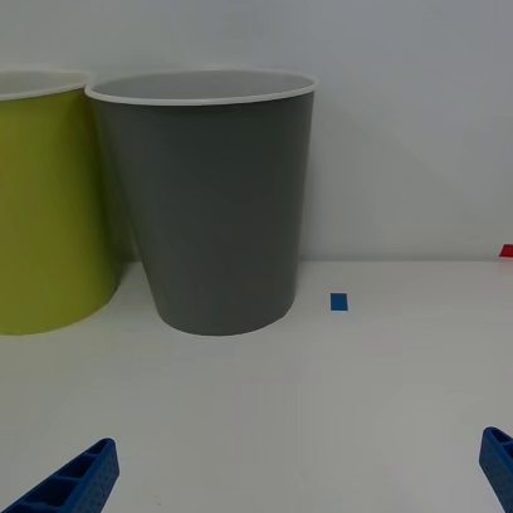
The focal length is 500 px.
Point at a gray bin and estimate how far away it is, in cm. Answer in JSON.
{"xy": [214, 203], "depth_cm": 42.6}
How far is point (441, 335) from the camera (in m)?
0.489
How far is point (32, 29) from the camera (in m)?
0.538
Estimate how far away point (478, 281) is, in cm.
57.9
